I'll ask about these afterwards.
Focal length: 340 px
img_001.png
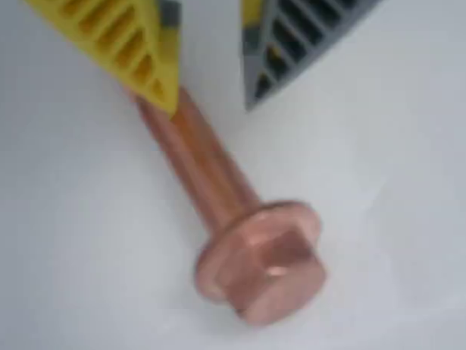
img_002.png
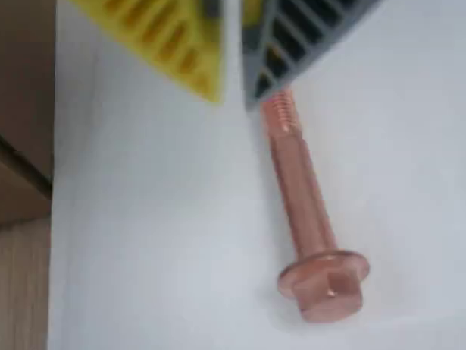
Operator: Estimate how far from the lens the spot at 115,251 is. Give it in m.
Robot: 0.178
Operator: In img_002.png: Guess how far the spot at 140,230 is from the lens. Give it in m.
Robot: 0.181
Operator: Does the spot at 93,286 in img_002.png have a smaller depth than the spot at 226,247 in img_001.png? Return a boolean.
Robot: false
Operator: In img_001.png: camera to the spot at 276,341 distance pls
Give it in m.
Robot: 0.171
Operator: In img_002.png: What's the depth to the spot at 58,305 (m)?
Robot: 0.174
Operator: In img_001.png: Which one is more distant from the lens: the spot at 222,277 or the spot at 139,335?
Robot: spot at 139,335
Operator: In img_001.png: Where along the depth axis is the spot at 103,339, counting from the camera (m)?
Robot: 0.148
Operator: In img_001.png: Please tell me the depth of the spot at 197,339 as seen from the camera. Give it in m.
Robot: 0.159
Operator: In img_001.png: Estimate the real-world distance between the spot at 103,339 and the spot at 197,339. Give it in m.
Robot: 0.041
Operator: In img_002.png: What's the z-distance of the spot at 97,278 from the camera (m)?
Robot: 0.176
